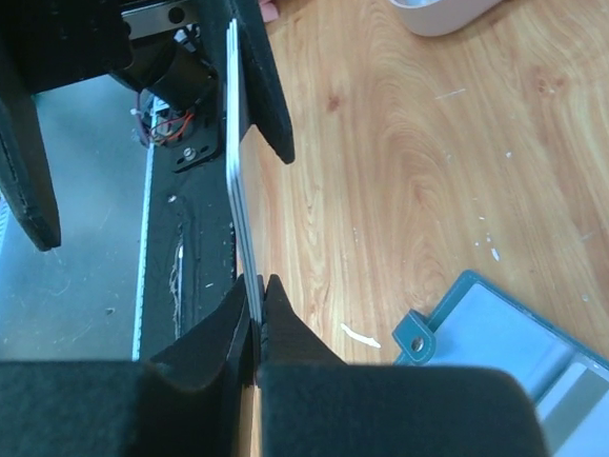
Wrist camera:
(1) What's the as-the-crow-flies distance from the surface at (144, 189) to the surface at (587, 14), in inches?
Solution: The distance from the surface at (144, 189) to the surface at (587, 14) is 17.4 in.
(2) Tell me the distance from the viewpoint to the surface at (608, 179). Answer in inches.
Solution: The camera's distance to the surface at (608, 179) comes out to 10.9 in.
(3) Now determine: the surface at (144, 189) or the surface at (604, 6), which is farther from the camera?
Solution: Between the surface at (144, 189) and the surface at (604, 6), the more distant from the lens is the surface at (144, 189).
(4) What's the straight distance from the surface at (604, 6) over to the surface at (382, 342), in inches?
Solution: The segment joining the surface at (604, 6) and the surface at (382, 342) has a length of 10.7 in.
